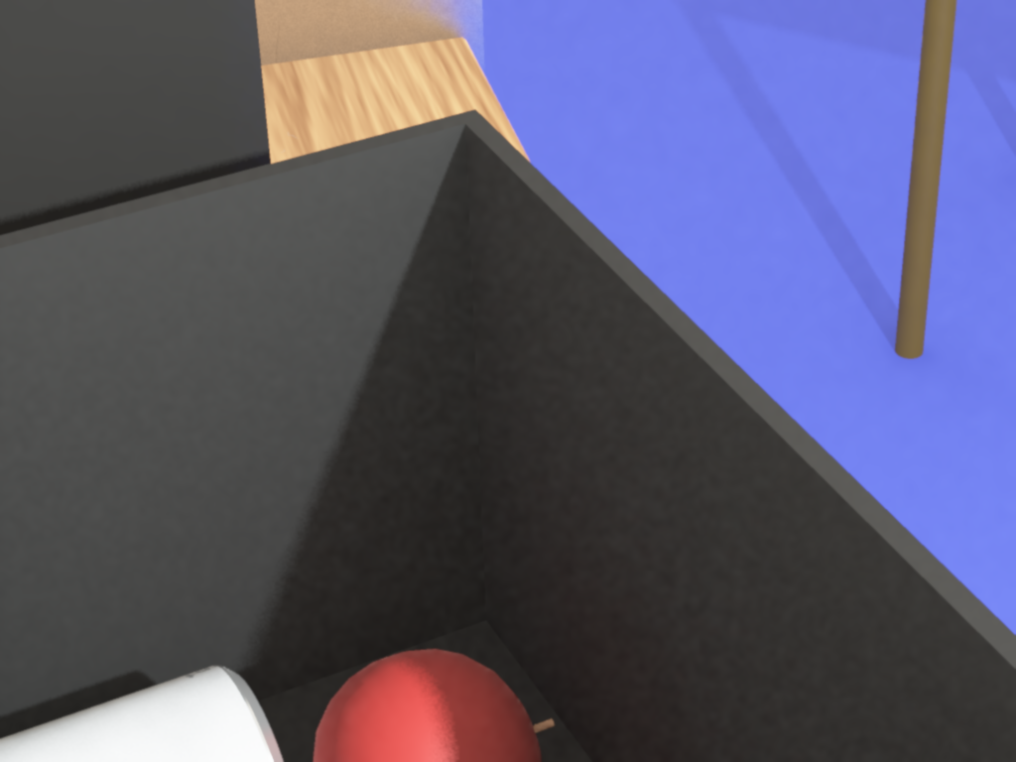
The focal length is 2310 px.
distance camera the point at (590, 625)
A) 78.5 centimeters B) 166.3 centimeters C) 37.0 centimeters
Answer:
A)
Compared with the point at (340, 334), is the point at (619, 237) farther from the camera?
A) No B) Yes
Answer:
B)
What's the depth to the point at (558, 317)?
A) 127.9 centimeters B) 73.3 centimeters
Answer:
B)
The point at (700, 78) is how far from the camera?
A) 191.1 centimeters B) 274.0 centimeters
Answer:
B)
